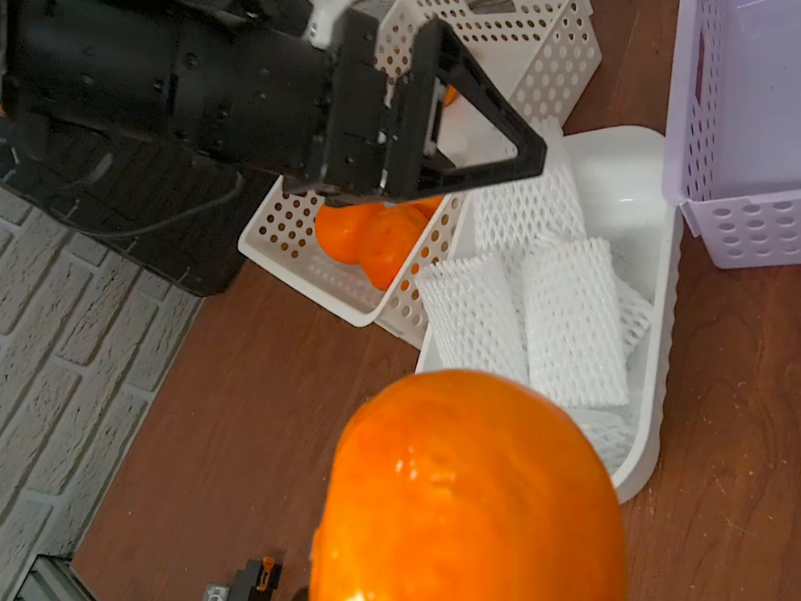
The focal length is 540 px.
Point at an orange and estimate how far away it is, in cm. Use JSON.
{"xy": [469, 563], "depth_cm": 6.7}
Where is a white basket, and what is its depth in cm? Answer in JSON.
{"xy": [517, 15], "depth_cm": 52.5}
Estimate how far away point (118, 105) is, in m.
0.204
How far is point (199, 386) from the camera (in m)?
0.630
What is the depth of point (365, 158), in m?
0.223
